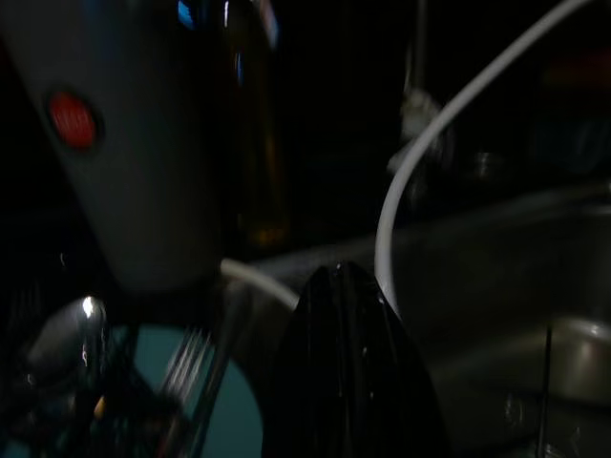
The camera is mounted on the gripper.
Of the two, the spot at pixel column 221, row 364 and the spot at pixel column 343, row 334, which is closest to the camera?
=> The spot at pixel column 343, row 334.
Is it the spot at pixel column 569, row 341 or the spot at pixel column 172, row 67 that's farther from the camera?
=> The spot at pixel column 569, row 341.
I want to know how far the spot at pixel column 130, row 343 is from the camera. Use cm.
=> 26.3 centimeters.
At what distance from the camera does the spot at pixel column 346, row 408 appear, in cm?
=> 6.7 centimeters.
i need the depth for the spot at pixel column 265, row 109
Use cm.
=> 35.1 centimeters.
